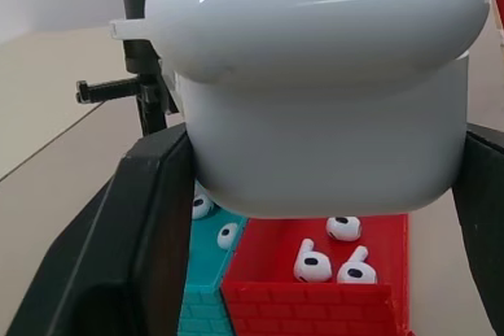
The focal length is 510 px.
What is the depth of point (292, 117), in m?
0.087
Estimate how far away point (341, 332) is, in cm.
19.8
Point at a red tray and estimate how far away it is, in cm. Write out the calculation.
Position in the image: (276, 312)
Opposite edges: (222, 289), (408, 283)
Size in pixels = √((408 − 222)² + (289 − 283)²) = 186 px
Physical size ≈ 7.7 cm
Depth = focal length × physical size / size in pixels = 510 × 7.7 / 186 = 21.1 cm
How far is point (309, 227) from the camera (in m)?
0.268
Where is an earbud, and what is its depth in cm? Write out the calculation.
Position in the image: (345, 228)
Opposite edges: (327, 228), (360, 228)
Size in pixels = 360 − 327 = 33 px
Physical size ≈ 1.7 cm
Depth = focal length × physical size / size in pixels = 510 × 1.7 / 33 = 26.3 cm
